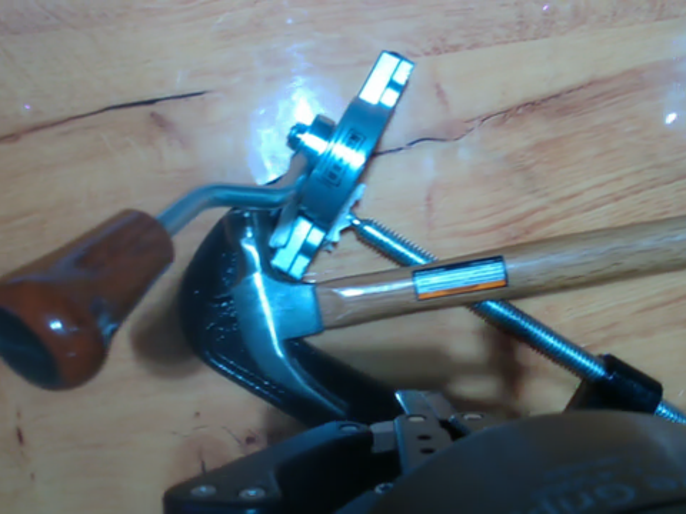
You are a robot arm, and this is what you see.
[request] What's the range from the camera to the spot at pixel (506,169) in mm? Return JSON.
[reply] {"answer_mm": 427}
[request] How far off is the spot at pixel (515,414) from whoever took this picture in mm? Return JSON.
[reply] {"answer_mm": 435}
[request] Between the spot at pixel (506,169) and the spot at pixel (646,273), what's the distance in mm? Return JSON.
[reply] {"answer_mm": 105}
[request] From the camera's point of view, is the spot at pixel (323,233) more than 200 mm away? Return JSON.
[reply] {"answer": true}
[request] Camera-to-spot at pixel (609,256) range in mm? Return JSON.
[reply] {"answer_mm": 387}
